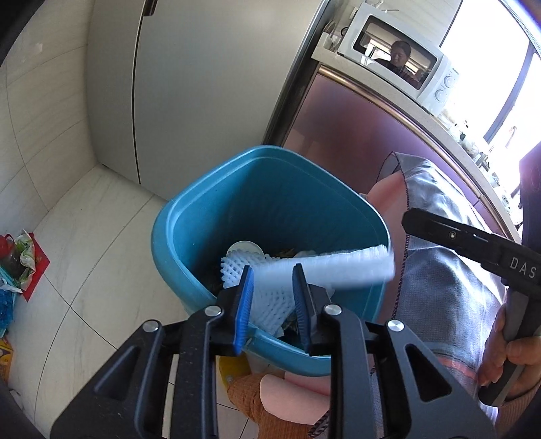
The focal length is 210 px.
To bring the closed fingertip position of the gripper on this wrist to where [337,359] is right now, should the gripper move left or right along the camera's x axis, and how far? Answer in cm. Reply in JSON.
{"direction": "right", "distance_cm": 1.9}

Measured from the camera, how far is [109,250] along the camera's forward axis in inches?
26.33

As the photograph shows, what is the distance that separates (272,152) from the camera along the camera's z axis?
0.232 metres

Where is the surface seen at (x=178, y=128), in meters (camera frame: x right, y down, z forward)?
(-0.303, -0.289, 0.571)

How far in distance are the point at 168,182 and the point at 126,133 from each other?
0.293 metres

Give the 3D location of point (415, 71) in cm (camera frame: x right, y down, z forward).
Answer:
(48.3, -49.8, 44.4)

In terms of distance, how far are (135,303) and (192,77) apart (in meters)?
0.774

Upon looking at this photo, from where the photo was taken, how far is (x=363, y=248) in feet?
0.749

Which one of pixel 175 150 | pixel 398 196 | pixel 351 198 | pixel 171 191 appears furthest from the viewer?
pixel 171 191

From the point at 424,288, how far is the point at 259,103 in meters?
0.499

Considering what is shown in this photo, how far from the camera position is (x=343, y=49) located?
0.494 meters

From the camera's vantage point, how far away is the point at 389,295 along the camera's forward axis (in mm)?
159

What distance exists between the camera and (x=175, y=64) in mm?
414

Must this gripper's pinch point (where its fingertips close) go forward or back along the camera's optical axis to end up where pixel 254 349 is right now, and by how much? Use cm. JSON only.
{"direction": "back", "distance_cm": 2.8}

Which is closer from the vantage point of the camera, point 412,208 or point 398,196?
point 412,208

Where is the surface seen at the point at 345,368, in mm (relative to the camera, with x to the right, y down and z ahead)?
(20, 42, 45)

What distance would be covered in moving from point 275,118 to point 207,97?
0.650ft

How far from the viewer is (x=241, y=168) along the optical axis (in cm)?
21.3

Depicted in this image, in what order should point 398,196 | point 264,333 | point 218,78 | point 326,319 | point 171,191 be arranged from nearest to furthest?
point 326,319 < point 264,333 < point 398,196 < point 218,78 < point 171,191

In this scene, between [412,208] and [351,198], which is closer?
[412,208]

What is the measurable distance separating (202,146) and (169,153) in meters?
0.162

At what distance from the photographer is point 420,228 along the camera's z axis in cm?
11.3

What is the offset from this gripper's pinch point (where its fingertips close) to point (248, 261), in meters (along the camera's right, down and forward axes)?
(-0.027, 0.013, 0.096)

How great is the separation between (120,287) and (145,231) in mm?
272

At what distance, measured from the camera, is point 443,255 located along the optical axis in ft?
0.463

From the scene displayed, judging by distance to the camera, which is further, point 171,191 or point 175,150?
point 171,191

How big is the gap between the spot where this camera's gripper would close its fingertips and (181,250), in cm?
9.7
